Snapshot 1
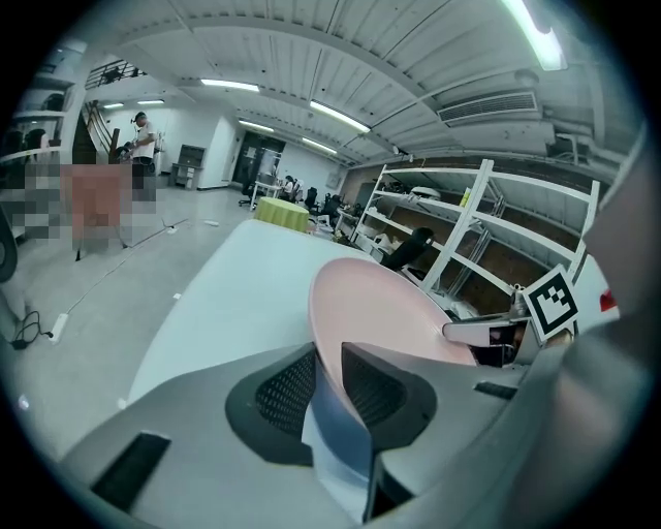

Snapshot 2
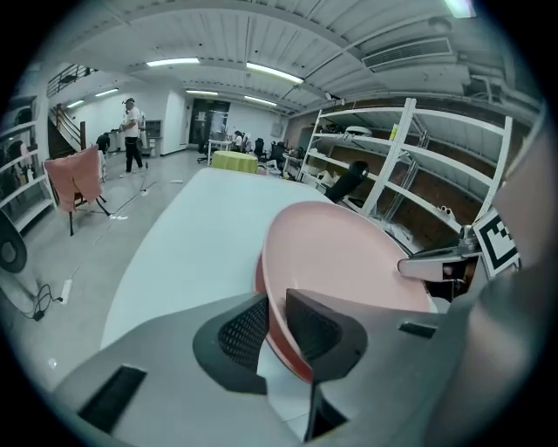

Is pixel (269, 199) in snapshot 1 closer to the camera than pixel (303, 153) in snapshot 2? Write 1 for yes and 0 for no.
1
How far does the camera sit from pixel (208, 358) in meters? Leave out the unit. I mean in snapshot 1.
0.13
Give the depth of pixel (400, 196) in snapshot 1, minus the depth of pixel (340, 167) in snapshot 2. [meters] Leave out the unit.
-0.56
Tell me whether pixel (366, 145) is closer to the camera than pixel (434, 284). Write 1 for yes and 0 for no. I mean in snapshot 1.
0
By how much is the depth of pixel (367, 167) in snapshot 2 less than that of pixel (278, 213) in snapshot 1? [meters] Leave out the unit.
0.37
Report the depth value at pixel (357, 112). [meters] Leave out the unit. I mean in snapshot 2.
1.43
